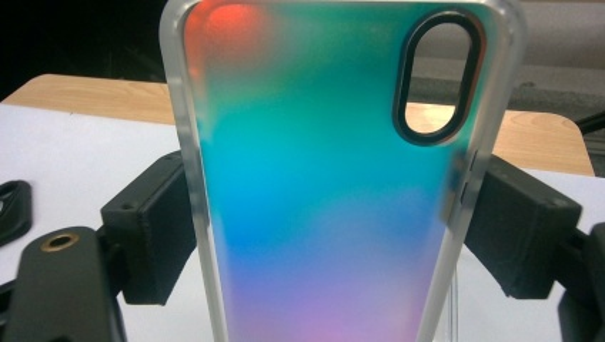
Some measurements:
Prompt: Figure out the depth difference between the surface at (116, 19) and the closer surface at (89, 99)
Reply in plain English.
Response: Seen from the camera, the surface at (116, 19) lies further off than the surface at (89, 99) by about 29 inches.

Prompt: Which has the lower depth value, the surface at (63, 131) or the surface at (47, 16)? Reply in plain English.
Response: In the depth comparison of the surface at (63, 131) and the surface at (47, 16), the closer one is the surface at (63, 131).

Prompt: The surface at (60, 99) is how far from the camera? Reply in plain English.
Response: The camera is separated from the surface at (60, 99) by 19 inches.

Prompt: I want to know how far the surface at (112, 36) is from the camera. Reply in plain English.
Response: The distance from the camera to the surface at (112, 36) is 49 inches.

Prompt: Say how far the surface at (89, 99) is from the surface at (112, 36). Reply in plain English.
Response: The actual distance between the surface at (89, 99) and the surface at (112, 36) is close to 39 inches.

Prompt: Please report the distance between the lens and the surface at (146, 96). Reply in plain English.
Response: Looking through the camera, the surface at (146, 96) is about 18 inches away.

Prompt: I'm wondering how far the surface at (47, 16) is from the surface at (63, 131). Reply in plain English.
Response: The vector from the surface at (63, 131) to the surface at (47, 16) has a length of 42 inches.

